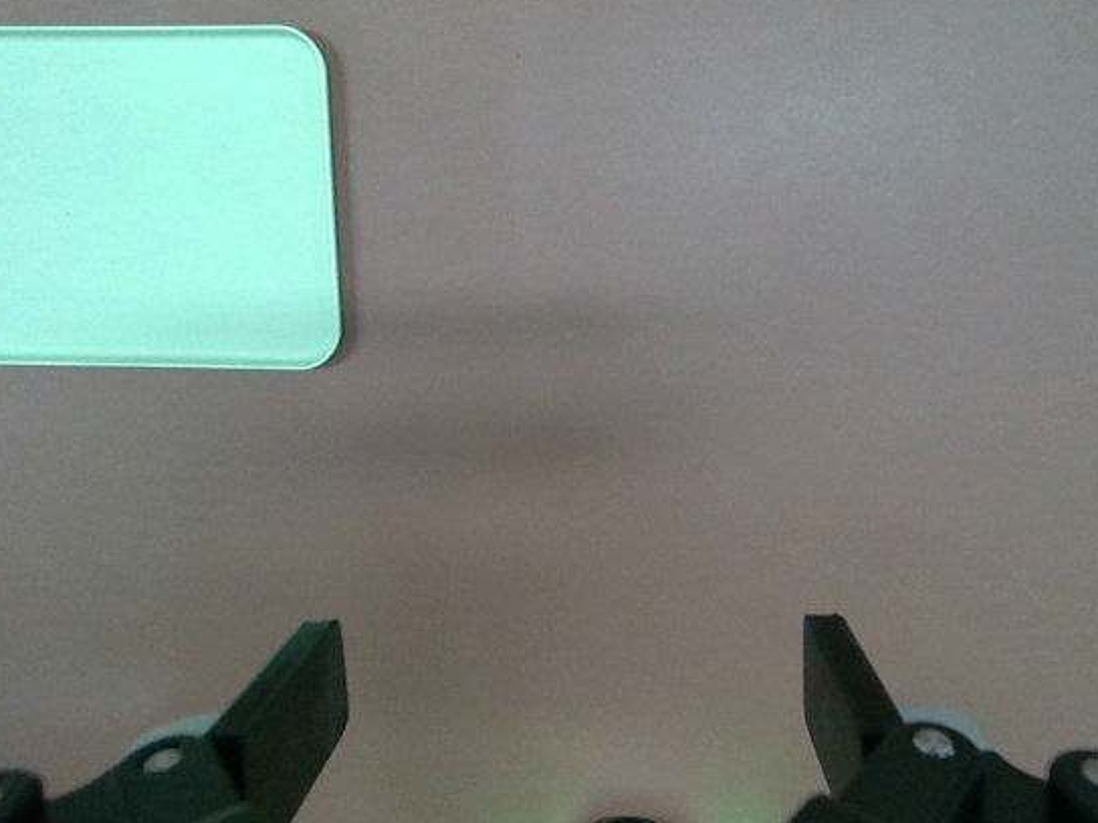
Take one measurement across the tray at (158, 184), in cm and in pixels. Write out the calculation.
Physical span ≈ 26.6 cm
Opposite edges: (158, 29), (158, 366)
Span in pixels = 366 - 29 = 337 px
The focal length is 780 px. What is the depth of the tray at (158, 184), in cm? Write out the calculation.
Depth = focal length * physical span / span in pixels = 780 * 26.6 / 337 = 61.6 cm
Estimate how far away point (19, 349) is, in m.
0.646
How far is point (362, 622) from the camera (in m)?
0.681
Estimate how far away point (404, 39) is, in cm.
58.6
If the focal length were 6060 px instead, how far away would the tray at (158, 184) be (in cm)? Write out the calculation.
Depth = focal length * physical span / span in pixels = 6060 * 26.6 / 337 = 478.3 cm
